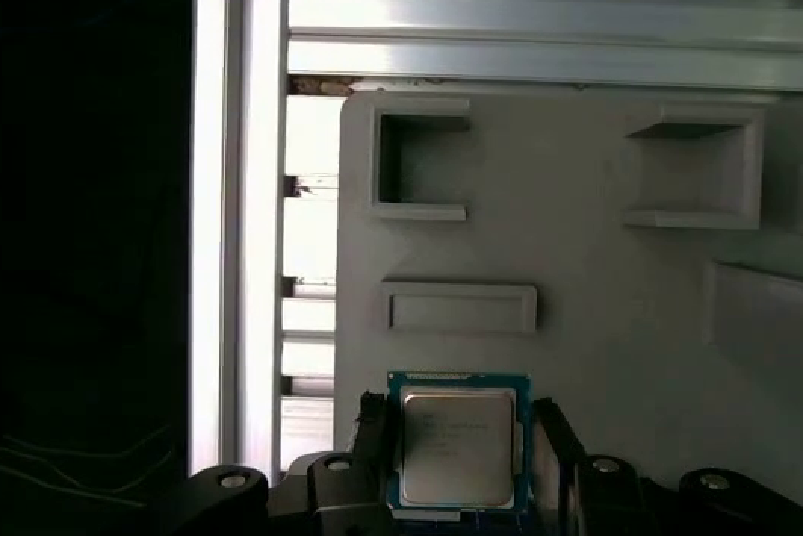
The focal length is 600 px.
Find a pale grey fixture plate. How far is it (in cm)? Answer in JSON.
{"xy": [589, 314], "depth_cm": 23.0}
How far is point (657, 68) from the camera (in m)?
0.231
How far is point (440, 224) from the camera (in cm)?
22.8
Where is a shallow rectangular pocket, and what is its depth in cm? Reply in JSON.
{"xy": [460, 306], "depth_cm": 22.1}
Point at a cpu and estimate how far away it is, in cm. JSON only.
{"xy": [460, 445], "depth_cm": 15.6}
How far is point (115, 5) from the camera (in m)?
1.054
